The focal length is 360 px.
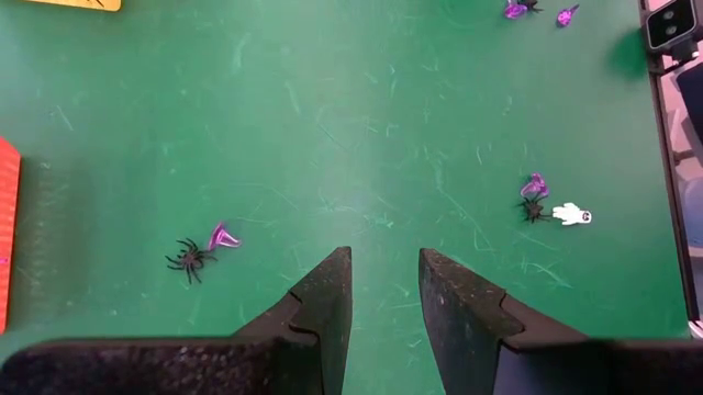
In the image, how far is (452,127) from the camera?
1.089ft

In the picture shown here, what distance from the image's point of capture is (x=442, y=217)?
31.4cm

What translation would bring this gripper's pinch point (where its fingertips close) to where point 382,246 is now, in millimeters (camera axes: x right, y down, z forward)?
(14, 19, 189)

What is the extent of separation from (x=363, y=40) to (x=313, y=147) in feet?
0.379

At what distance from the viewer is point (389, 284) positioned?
294mm

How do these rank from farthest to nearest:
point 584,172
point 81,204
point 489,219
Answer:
1. point 584,172
2. point 489,219
3. point 81,204

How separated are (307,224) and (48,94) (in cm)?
21.6

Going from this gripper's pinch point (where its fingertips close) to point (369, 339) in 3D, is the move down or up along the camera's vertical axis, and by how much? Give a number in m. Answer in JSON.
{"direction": "down", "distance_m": 0.092}

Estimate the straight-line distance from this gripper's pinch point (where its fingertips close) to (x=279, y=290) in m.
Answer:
0.186

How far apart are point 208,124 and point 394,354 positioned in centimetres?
23.9

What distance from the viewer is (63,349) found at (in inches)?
1.37

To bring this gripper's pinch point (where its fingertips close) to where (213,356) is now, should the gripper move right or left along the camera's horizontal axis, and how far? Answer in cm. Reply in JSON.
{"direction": "left", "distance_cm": 2.4}

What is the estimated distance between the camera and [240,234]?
0.906 ft

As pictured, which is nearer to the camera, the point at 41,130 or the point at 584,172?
the point at 41,130

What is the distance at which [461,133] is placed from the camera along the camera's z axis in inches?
13.11

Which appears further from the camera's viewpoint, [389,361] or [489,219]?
[489,219]

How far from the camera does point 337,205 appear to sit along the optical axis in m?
0.296

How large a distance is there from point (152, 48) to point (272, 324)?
30.7 centimetres

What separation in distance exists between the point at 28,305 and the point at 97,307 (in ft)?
0.137

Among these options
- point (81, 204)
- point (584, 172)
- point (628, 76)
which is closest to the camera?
point (81, 204)

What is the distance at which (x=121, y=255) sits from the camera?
0.840 feet

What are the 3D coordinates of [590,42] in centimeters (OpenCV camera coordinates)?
(25.8, -17.4, 38.5)

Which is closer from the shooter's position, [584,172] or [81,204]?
[81,204]

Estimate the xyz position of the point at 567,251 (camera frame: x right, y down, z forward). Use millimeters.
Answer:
(202, 48, 335)

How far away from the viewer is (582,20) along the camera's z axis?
0.388 metres

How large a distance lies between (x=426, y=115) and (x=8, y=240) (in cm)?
33.1

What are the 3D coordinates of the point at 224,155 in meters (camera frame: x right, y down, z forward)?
(-0.104, -0.036, 0.284)
